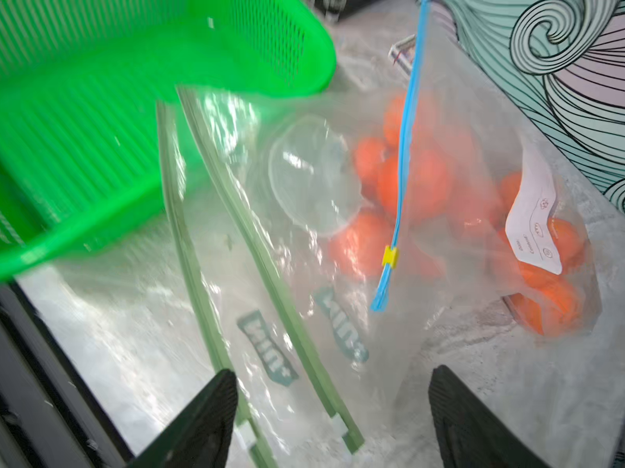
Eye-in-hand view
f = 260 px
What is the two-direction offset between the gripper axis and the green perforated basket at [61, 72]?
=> 31.5 cm left / 10.7 cm up
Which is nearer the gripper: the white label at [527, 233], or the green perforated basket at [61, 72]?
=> The white label
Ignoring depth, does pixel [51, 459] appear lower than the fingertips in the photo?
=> Yes
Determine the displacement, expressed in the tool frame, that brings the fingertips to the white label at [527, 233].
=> 19.9 cm right / 3.1 cm down / 17.5 cm forward
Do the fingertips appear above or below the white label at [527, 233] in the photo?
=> Below
